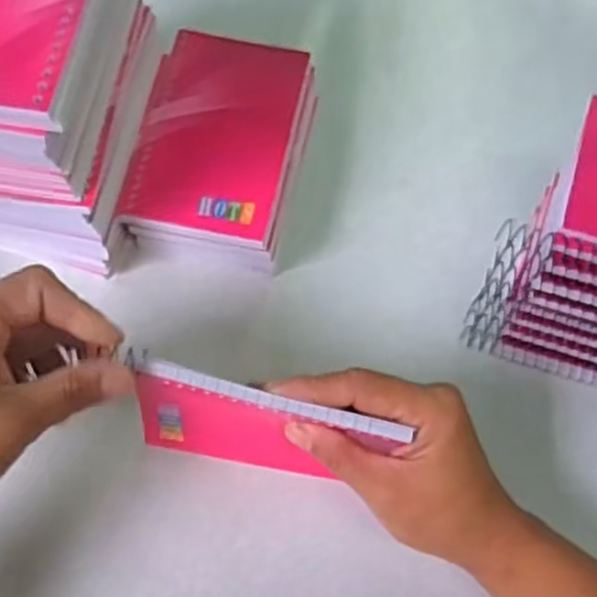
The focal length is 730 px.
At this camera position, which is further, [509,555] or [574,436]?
[574,436]

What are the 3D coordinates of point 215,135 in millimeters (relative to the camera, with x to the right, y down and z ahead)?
(-47, -87, 429)

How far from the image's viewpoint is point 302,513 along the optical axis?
36.8cm

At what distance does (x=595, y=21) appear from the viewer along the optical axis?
1.747ft

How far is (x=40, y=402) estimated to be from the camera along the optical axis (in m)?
0.29

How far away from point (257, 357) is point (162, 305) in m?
0.07

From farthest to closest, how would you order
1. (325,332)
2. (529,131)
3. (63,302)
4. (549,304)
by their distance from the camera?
(529,131), (325,332), (549,304), (63,302)

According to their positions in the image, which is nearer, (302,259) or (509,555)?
(509,555)

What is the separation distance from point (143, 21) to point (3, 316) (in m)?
0.20

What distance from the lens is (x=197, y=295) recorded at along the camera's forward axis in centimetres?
42.4

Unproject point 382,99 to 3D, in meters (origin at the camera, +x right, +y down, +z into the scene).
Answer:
(0.053, -0.123, 0.502)

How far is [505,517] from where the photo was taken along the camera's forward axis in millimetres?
326

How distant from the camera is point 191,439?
1.215 feet

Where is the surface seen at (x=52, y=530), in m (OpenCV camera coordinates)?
(-0.130, 0.122, 0.366)

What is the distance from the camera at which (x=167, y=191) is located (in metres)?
0.41

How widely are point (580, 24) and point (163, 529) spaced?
42.6 centimetres

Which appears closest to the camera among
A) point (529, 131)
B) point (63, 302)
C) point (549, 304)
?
point (63, 302)

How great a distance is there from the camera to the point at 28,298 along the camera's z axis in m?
0.30

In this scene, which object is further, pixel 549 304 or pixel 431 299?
pixel 431 299

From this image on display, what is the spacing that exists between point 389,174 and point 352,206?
3.4 centimetres

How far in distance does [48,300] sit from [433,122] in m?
0.29

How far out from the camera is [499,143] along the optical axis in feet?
1.57

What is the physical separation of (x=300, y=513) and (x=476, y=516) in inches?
3.68
